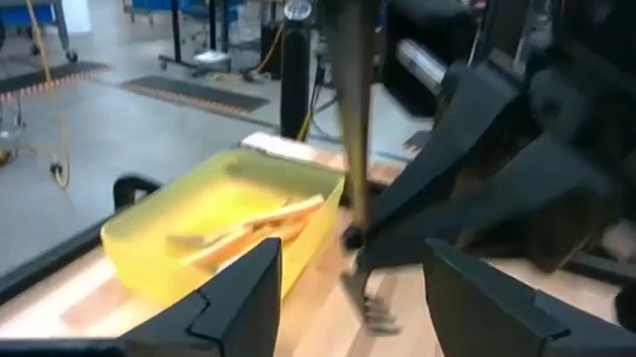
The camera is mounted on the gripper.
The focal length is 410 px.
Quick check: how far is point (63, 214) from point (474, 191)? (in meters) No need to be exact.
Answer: 2.3 m
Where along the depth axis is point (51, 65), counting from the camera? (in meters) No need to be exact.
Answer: 4.3 m
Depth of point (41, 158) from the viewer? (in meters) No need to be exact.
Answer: 2.5 m
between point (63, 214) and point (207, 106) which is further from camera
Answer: Point (207, 106)
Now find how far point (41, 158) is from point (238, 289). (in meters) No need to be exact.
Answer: 3.0 m
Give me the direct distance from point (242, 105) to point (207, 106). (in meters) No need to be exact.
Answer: 0.3 m
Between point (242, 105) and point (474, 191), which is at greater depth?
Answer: Point (242, 105)
